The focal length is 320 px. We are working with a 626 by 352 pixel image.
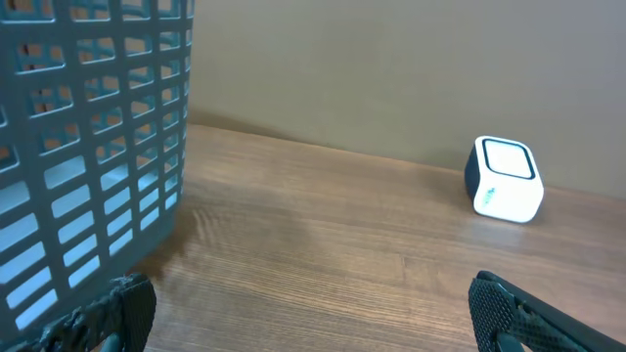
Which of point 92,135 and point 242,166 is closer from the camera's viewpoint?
point 92,135

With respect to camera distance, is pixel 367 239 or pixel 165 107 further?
pixel 367 239

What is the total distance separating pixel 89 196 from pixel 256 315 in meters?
0.17

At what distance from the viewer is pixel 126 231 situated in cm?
27.2

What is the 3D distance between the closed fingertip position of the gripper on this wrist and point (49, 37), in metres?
0.18

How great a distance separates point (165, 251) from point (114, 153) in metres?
0.14

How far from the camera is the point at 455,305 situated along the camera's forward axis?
32.6 cm

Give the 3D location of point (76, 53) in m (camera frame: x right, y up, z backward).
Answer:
(-0.134, 0.070, -0.178)

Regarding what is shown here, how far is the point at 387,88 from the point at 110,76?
0.46m

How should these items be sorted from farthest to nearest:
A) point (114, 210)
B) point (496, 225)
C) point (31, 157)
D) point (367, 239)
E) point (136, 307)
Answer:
point (496, 225) → point (367, 239) → point (114, 210) → point (31, 157) → point (136, 307)

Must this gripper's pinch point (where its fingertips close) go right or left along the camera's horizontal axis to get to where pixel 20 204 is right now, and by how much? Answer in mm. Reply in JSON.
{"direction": "left", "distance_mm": 160}

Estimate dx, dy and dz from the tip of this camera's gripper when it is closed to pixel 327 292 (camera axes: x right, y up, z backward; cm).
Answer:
(1.4, -8.3, -22.5)

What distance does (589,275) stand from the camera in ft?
1.29

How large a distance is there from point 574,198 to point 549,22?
0.31 metres

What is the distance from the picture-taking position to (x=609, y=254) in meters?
0.44

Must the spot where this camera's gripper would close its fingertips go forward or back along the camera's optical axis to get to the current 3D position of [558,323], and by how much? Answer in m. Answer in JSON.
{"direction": "back", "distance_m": 0.032}

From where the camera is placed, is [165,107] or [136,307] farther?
[165,107]

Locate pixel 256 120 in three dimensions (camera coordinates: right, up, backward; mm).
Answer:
(-115, 113, -639)

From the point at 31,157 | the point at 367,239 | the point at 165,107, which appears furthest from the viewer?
the point at 367,239

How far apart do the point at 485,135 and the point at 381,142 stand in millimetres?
187

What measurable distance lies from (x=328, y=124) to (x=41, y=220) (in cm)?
48.7

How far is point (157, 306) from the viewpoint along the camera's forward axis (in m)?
0.28

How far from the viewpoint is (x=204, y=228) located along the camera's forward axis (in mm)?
381

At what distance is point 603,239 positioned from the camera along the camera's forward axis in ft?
1.54

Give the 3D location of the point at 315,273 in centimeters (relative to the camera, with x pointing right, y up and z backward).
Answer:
(0.2, -10.3, -34.0)

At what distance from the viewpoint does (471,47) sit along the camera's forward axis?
1.684 feet

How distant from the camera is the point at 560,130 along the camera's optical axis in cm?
55.3
